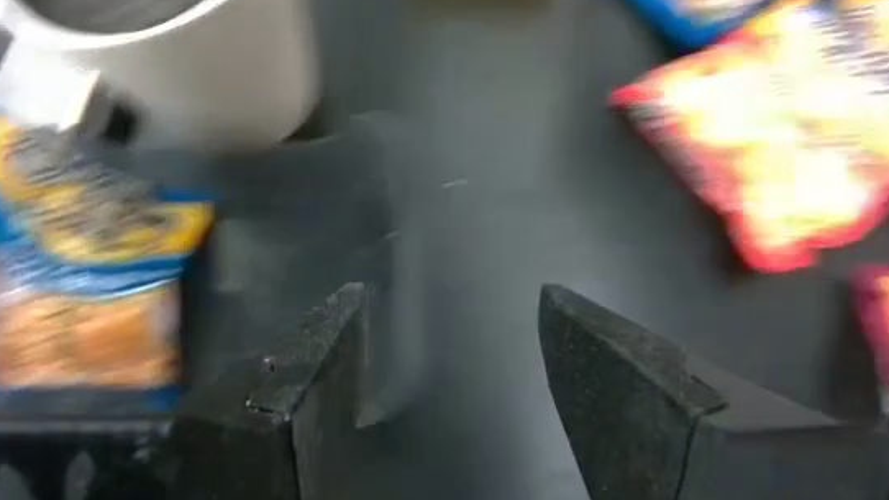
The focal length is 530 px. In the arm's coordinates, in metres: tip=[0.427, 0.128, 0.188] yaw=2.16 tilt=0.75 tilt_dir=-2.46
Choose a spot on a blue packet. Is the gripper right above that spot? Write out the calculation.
Blue packet: at (58, 268)
Spot straight below the gripper: (458, 384)
Gap right in the picture ≈ -0.170 m
Gap up in the picture ≈ 0.041 m
Picture right, in the arm's axes = (cos(yaw), sin(yaw)) = (cos(2.16), sin(2.16)) = (-0.556, 0.831)
Picture up, in the arm's axes = (-sin(yaw), cos(yaw)) = (-0.831, -0.556)
Move = gap right · picture right + gap up · picture up = -0.170 · (-0.556, 0.831) + 0.041 · (-0.831, -0.556) = (0.060, -0.164) m
Goal = tip + move = (0.427, 0.128) + (0.060, -0.164) = (0.487, -0.036) m
Length of the move = √(0.060² + (-0.164)²) = 0.175 m
Lined up (within 0.02 m)? 0.175 ≥ 0.02, so no
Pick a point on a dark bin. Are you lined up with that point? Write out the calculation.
Dark bin: at (314, 217)
Spot straight below the gripper: (458, 384)
Gap right in the picture ≈ -0.081 m
Gap up in the picture ≈ 0.095 m
Picture right, in the arm's axes = (cos(yaw), sin(yaw)) = (cos(2.16), sin(2.16)) = (-0.556, 0.831)
Picture up, in the arm's axes = (-sin(yaw), cos(yaw)) = (-0.831, -0.556)
Move = gap right · picture right + gap up · picture up = -0.081 · (-0.556, 0.831) + 0.095 · (-0.831, -0.556) = (-0.034, -0.120) m
Goal = tip + move = (0.427, 0.128) + (-0.034, -0.120) = (0.393, 0.008) m
Length of the move = √((-0.034)² + (-0.120)²) = 0.125 m
Lined up (within 0.02 m)? 0.125 ≥ 0.02, so no
